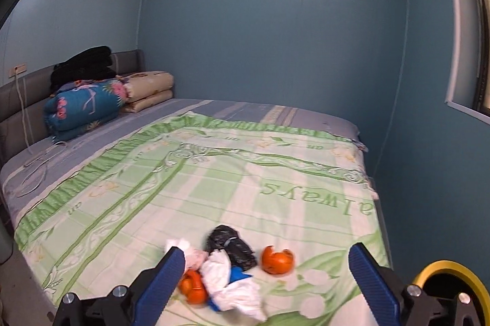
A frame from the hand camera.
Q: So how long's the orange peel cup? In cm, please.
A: 6.5 cm
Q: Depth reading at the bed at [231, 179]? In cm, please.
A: 63.3 cm
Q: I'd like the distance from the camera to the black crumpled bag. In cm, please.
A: 38.2 cm
